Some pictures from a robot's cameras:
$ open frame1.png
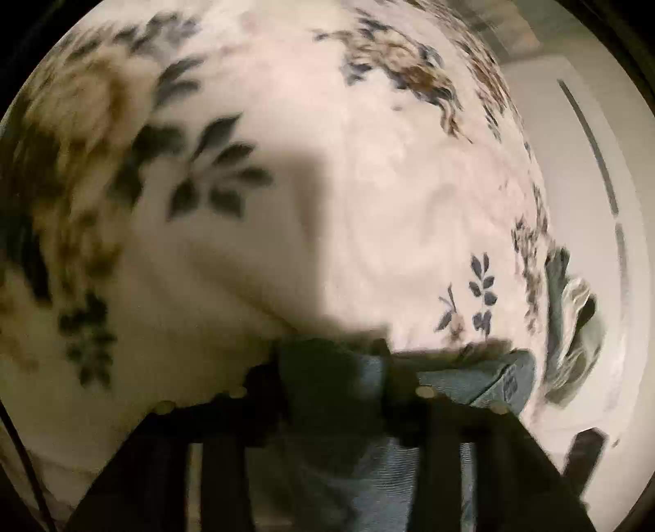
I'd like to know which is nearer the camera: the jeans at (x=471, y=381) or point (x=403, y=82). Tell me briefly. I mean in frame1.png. Closer: the jeans at (x=471, y=381)
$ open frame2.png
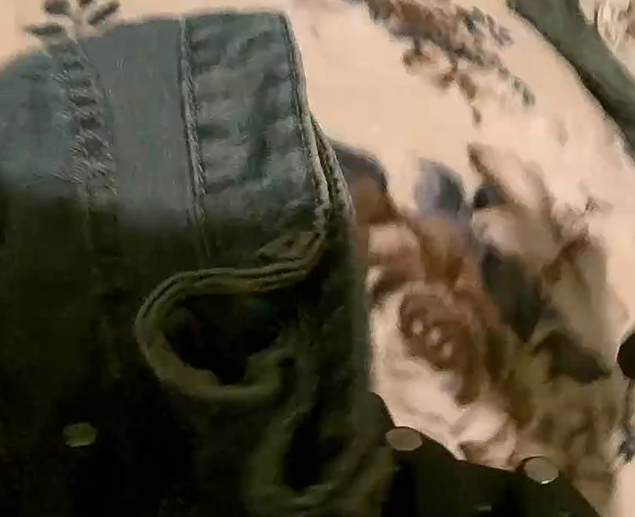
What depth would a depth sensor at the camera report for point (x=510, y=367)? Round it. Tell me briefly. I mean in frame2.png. Depth: 0.23 metres.
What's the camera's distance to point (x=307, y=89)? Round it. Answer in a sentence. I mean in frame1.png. Point (x=307, y=89) sits about 0.12 metres away.
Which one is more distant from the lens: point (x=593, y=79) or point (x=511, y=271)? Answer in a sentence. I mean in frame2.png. Point (x=593, y=79) lies farther out.
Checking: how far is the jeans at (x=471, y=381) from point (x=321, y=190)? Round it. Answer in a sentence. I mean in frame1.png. My estimate is 0.17 metres.
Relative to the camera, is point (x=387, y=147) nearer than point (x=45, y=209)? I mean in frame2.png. no
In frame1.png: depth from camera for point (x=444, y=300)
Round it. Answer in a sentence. I'd say 0.17 metres.
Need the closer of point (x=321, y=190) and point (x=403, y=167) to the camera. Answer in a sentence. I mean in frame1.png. The closer one is point (x=321, y=190).
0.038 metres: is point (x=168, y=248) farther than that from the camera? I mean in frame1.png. yes
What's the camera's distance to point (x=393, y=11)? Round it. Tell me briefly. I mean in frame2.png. Approximately 0.34 metres.
